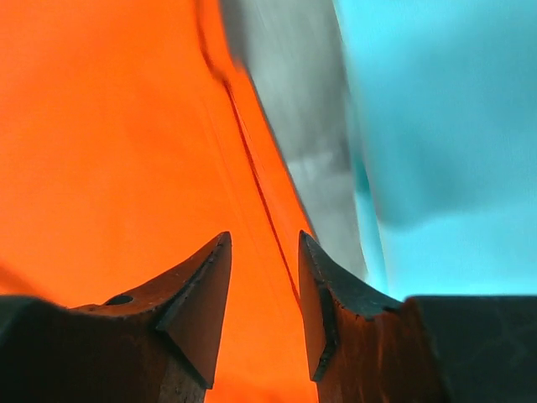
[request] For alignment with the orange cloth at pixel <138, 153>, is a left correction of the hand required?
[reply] yes
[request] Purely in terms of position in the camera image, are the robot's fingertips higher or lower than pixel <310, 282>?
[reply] higher
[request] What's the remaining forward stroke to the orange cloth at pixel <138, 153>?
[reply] 6 cm
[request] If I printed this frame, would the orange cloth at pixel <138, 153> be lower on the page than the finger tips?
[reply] no
